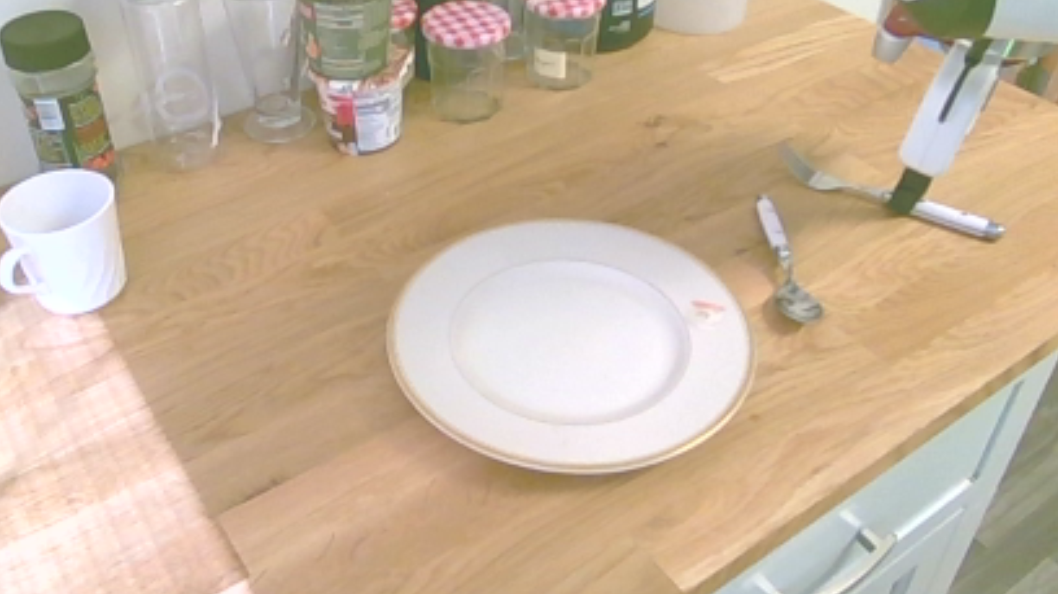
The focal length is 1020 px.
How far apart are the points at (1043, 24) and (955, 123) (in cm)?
11.6
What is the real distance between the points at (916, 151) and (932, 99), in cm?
4.0
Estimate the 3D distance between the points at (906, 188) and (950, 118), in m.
0.145
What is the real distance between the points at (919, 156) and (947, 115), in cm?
4.0
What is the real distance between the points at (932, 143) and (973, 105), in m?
0.038
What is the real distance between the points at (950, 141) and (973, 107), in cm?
2.8
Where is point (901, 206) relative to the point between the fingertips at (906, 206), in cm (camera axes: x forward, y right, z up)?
-1.1, -0.9, 0.0
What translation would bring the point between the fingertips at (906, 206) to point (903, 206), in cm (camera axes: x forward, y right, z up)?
-1.3, -0.8, 0.0
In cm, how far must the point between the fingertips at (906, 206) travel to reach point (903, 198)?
2.2
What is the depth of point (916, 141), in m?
0.723
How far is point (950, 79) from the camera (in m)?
0.701
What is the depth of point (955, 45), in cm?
73.6
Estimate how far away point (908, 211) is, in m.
0.853
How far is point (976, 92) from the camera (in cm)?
69.4
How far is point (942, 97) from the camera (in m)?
0.702
